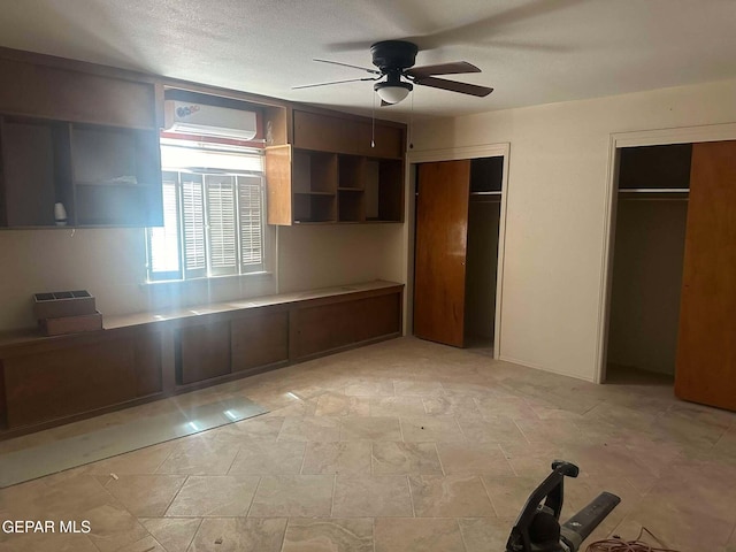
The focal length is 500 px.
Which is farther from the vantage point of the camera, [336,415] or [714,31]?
[336,415]

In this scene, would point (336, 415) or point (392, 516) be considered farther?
point (336, 415)

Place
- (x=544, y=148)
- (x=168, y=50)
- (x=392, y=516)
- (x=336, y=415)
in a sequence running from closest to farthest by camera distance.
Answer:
(x=392, y=516)
(x=168, y=50)
(x=336, y=415)
(x=544, y=148)

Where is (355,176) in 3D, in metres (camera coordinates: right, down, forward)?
(-0.14, -1.13, 5.68)

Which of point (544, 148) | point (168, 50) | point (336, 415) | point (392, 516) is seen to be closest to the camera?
point (392, 516)

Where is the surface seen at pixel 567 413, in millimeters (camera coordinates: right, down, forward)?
(1550, 1067, 3887)

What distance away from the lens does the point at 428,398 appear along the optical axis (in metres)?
4.16

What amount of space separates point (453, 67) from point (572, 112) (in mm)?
2239

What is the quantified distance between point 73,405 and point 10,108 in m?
2.05

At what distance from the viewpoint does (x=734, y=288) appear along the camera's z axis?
3832 millimetres

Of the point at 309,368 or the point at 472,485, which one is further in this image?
the point at 309,368

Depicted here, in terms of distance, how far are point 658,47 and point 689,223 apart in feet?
5.22

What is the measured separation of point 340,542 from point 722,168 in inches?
150

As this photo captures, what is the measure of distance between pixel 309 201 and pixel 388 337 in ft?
6.11

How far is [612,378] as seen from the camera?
15.5 ft

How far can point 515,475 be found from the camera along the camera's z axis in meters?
2.96

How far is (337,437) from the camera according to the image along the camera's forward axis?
11.3ft

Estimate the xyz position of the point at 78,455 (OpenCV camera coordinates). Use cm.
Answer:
(-179, 112, 310)

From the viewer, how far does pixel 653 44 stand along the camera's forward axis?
296cm

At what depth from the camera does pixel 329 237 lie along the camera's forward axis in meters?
5.77

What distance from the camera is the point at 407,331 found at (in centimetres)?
621

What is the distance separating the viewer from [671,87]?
13.1ft

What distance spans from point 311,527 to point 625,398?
3.02 meters
